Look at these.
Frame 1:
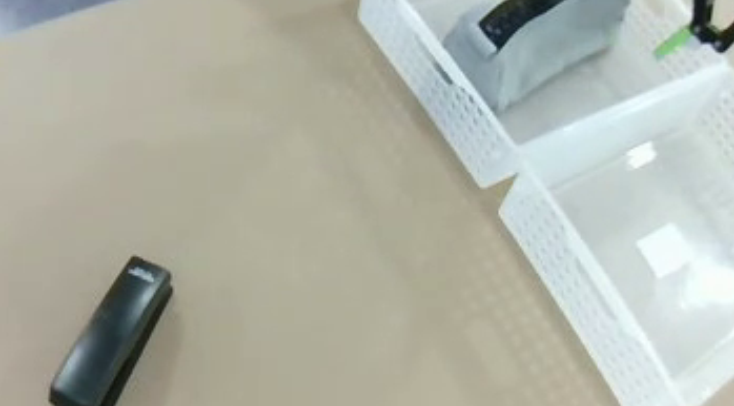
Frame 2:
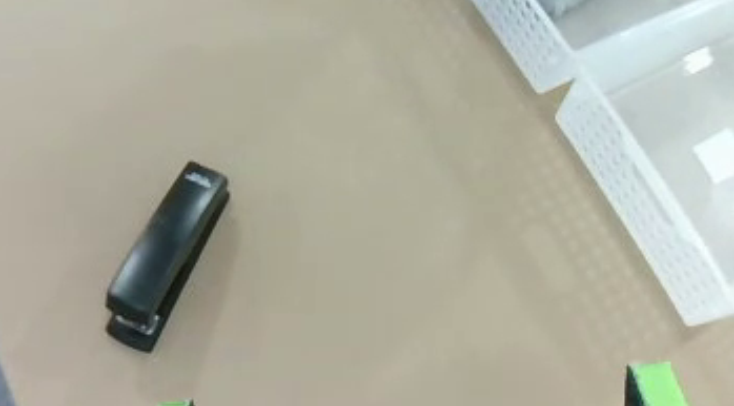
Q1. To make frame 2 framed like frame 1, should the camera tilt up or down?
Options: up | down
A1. up

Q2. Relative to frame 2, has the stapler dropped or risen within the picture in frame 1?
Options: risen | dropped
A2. dropped

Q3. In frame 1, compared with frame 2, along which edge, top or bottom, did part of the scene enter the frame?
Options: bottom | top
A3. top

